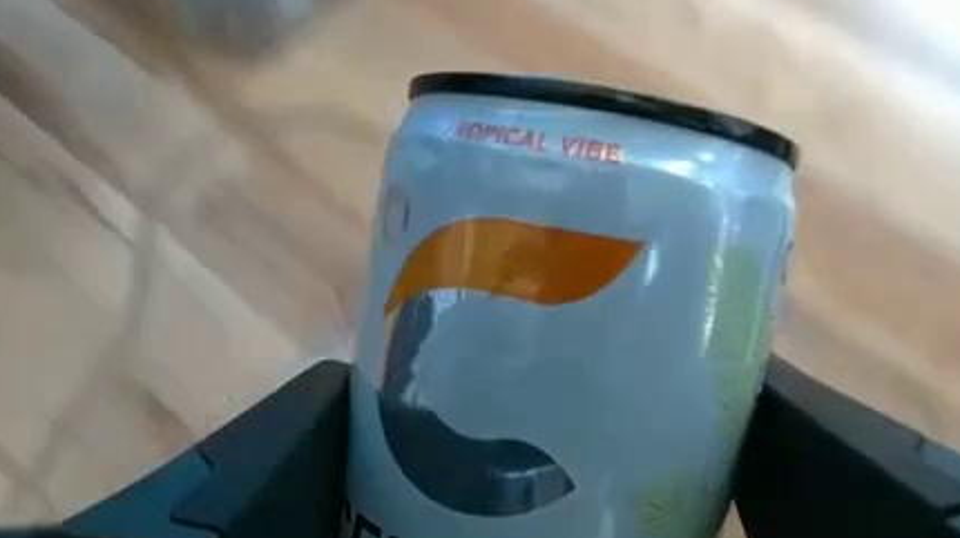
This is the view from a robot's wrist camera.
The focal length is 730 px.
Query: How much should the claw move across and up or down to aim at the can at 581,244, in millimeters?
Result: Right 1mm / up 30mm
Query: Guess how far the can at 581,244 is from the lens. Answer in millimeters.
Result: Roughly 78mm
